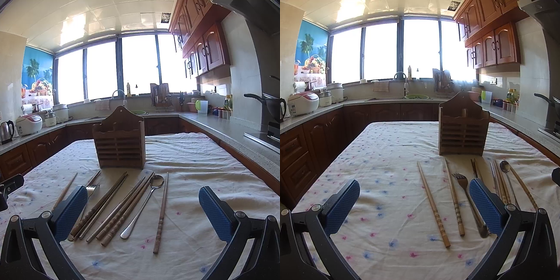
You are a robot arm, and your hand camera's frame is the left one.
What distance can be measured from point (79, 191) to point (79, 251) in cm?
13.6

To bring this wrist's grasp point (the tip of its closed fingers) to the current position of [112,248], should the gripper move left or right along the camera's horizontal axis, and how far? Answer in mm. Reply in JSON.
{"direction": "left", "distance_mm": 44}

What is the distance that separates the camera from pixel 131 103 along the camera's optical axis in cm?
193.4

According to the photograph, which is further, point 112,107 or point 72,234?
point 112,107

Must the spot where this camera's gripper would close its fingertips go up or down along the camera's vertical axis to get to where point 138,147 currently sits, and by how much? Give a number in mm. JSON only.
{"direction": "up", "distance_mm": 24}

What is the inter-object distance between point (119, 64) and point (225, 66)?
1721 mm

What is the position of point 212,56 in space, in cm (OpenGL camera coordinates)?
(64.3, 77.0, -89.5)

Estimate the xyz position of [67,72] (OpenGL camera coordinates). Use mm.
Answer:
(-1386, 1313, -2042)

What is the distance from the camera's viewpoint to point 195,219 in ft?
0.590

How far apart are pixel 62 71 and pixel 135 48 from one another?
145.3 centimetres

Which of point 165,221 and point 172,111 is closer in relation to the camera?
point 165,221

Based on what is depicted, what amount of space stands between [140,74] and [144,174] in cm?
202.9

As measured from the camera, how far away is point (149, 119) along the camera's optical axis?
1.464 m

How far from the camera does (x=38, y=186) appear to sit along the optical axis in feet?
0.943

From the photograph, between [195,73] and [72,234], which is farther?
[195,73]

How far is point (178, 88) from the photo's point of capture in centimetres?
200.2

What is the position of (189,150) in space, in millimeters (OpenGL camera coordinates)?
(193, -38, -490)

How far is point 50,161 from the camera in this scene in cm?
47.0

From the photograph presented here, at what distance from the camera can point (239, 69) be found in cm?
62.5

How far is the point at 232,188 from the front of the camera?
235 mm

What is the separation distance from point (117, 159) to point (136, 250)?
27.7cm

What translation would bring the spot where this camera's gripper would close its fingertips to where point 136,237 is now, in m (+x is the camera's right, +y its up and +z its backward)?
(-0.010, -0.102, -0.033)

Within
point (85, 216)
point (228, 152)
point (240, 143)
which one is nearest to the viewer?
point (85, 216)

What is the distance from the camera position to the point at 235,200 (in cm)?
19.3

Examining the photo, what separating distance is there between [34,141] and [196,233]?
54.95 inches

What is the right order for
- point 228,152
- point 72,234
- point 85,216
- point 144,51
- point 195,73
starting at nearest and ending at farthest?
point 72,234
point 85,216
point 228,152
point 195,73
point 144,51

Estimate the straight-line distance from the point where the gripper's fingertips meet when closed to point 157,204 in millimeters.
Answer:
135
